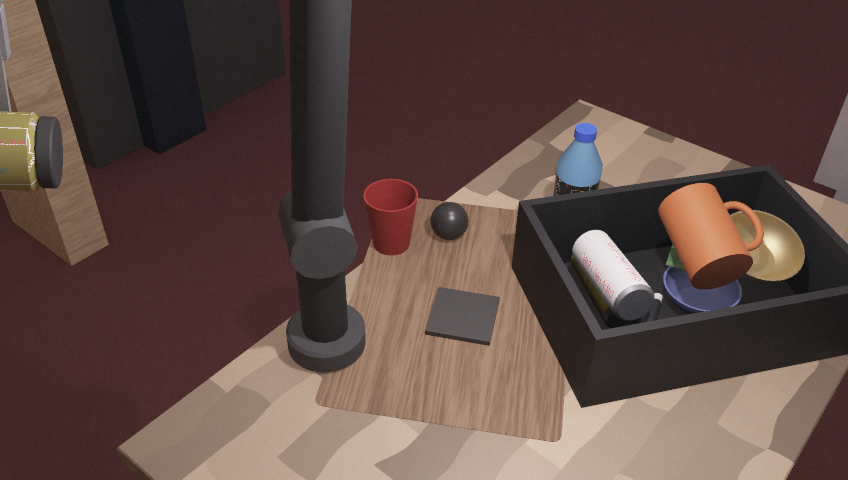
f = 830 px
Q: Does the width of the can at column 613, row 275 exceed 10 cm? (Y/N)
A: N
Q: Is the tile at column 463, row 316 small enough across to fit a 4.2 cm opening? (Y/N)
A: N
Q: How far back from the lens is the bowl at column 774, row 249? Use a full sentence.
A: The camera's distance to the bowl at column 774, row 249 comes out to 111.7 cm.
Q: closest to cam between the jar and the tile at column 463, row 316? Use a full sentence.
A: In this photo, of the jar and the tile at column 463, row 316, the one closer to the camera is the jar.
